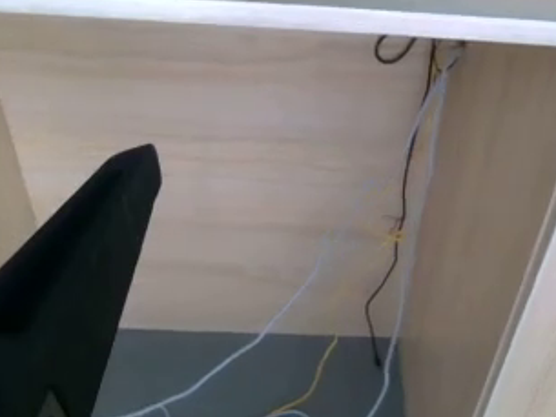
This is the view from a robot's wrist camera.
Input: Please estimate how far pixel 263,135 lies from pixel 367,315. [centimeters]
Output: 49.7 cm.
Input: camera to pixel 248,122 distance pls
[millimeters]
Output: 1016 mm.
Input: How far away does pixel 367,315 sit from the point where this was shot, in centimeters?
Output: 128.9 cm.
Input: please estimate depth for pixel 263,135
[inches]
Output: 40.5 in.
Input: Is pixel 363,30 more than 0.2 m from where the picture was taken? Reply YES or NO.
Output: YES.
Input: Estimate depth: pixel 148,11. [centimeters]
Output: 40.9 cm.
